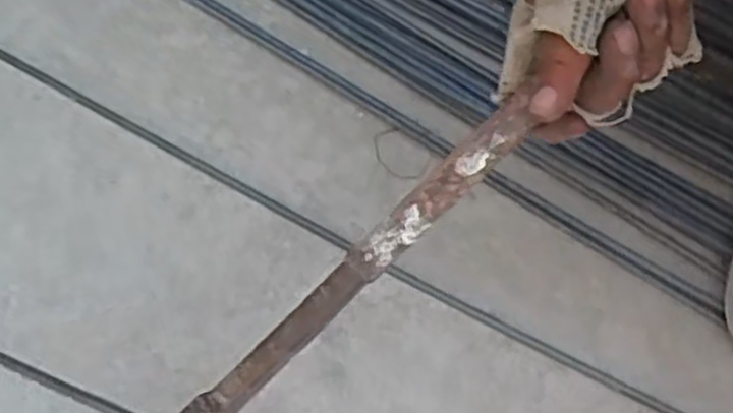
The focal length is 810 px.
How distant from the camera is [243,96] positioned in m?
0.650

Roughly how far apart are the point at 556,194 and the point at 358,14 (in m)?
0.225

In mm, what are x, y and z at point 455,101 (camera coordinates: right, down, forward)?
(68, -80, 614)

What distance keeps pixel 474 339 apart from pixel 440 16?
26.4cm

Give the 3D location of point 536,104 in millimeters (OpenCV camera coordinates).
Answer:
(83, -50, 388)

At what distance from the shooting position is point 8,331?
587 mm

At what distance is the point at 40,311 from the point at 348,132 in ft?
0.779

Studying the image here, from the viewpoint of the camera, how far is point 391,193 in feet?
1.935

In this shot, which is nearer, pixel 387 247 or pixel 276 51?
pixel 387 247

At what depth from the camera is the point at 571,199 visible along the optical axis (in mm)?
565

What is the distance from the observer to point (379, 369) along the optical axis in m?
0.543

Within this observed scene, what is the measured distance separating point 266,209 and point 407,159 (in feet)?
0.352

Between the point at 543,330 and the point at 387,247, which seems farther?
the point at 543,330

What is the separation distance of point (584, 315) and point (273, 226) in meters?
0.228

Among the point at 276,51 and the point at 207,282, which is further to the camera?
the point at 276,51

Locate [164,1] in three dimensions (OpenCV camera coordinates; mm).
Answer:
(-165, -171, 698)

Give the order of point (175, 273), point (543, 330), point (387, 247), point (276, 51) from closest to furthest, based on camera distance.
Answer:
point (387, 247), point (543, 330), point (175, 273), point (276, 51)

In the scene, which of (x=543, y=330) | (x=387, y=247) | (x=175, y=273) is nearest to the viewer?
(x=387, y=247)

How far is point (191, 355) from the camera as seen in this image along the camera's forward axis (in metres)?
0.565

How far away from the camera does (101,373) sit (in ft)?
1.850

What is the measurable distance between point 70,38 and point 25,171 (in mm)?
119

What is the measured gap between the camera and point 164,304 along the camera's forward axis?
58.6cm

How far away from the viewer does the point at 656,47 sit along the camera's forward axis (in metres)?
0.388
